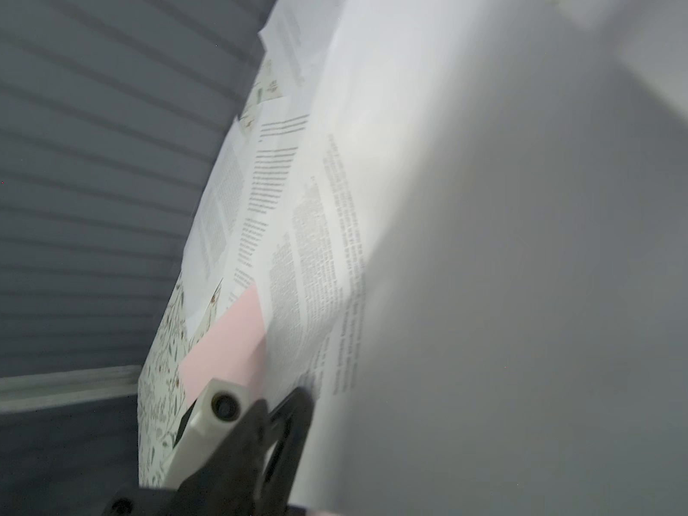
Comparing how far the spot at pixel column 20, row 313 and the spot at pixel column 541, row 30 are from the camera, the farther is the spot at pixel column 20, row 313.
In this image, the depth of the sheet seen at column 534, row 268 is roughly 135 mm.
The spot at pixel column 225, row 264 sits 416 mm from the camera.
